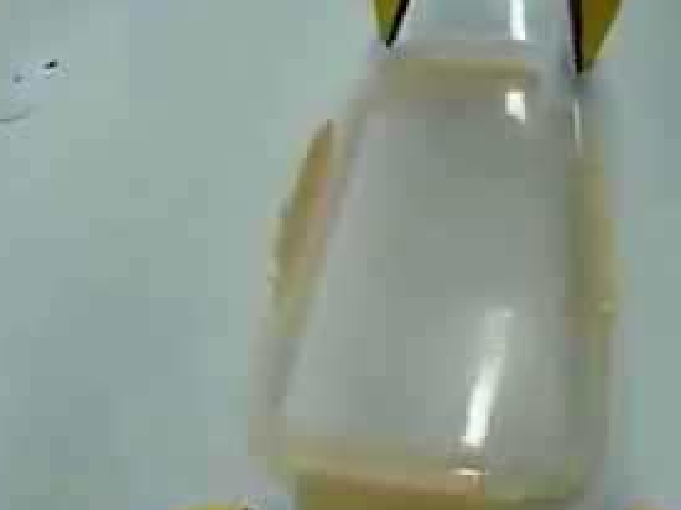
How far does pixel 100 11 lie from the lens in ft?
1.246

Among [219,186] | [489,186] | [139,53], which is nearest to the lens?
[489,186]

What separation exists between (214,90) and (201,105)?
12mm

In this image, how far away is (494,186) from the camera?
0.197m

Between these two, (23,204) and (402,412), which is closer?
(402,412)

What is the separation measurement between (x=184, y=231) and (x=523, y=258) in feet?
0.443

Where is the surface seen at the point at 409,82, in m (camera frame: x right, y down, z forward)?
(0.031, -0.083, 0.242)

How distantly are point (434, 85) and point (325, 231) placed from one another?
0.315ft

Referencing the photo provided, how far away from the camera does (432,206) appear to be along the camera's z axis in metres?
0.196

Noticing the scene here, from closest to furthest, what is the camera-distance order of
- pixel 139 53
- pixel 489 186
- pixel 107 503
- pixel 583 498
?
pixel 583 498 < pixel 107 503 < pixel 489 186 < pixel 139 53

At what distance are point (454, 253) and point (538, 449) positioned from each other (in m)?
0.074

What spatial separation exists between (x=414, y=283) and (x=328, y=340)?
0.116 ft

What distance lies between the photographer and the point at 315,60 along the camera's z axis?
0.267 m

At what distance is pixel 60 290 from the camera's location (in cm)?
20.8

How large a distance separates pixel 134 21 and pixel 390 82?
0.230m

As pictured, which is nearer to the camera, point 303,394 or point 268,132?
point 303,394

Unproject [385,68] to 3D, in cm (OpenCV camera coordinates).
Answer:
(2.0, -9.4, 25.3)

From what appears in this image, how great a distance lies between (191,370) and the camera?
17.6 cm

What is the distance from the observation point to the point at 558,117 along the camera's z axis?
0.707ft

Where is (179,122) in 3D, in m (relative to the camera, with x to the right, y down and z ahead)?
(-0.085, -0.068, 0.257)

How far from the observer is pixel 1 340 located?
200 mm

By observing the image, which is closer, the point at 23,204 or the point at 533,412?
the point at 533,412

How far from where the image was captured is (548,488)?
0.132m
